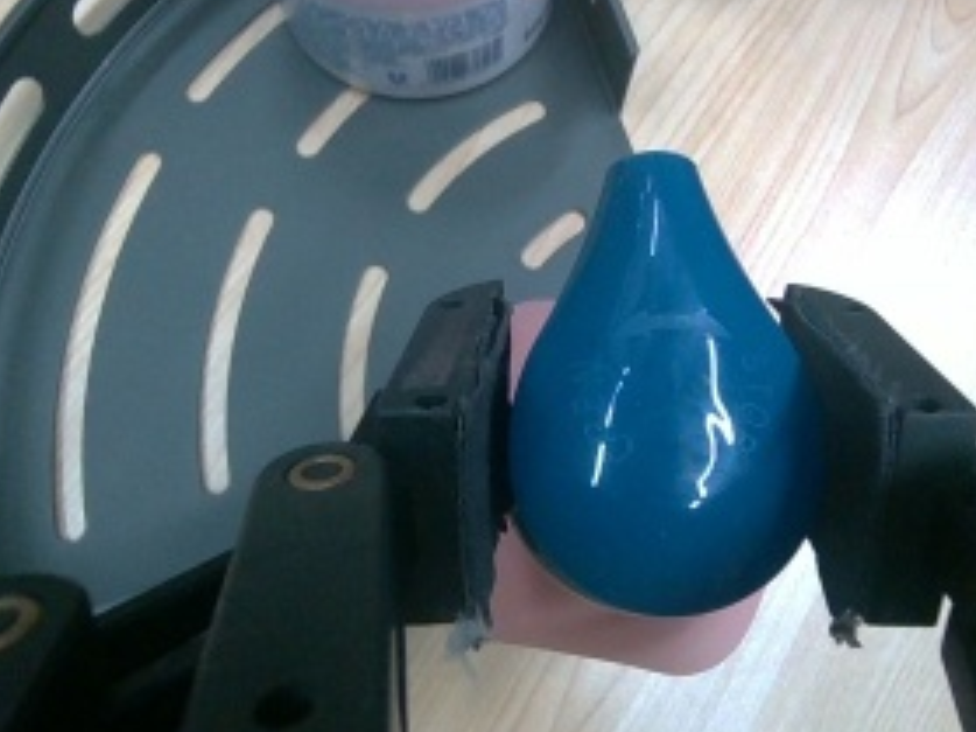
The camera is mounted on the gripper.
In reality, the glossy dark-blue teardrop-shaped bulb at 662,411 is 3.5 cm wide.
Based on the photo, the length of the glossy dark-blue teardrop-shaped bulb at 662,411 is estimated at 5.7 cm.
